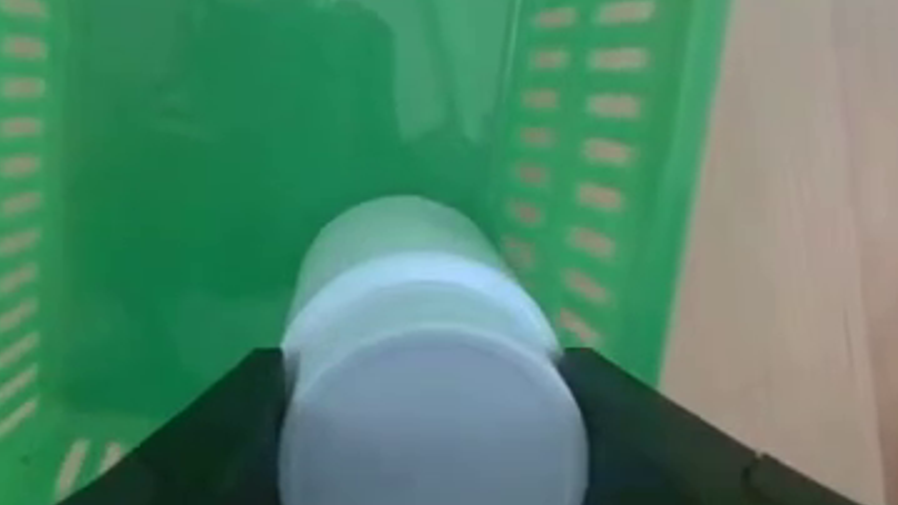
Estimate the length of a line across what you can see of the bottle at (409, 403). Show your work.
Actual size ≈ 3.0 cm
Opposite edges: (288, 403), (576, 403)
Size in pixels = 576 - 288 = 288 px
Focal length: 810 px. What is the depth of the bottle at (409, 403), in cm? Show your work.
Distance = focal length × actual size / size in pixels = 810 × 3.0 / 288 = 8.4 cm
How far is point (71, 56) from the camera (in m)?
0.155
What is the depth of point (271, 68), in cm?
15.7
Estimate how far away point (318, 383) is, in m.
0.085
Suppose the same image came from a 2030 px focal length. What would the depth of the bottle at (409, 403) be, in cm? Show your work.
Distance = focal length × actual size / size in pixels = 2030 × 3.0 / 288 = 21.1 cm
